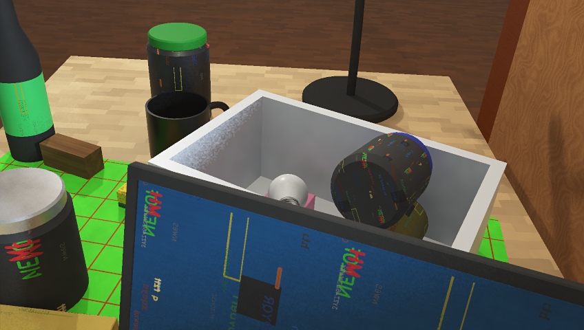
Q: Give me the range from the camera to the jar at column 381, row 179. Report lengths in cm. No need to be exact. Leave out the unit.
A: 48
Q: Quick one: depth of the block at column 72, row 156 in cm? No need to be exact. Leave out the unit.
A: 68
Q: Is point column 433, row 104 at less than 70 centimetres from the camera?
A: No
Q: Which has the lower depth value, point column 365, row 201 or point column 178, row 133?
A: point column 365, row 201
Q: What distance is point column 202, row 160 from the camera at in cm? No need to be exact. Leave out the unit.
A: 58
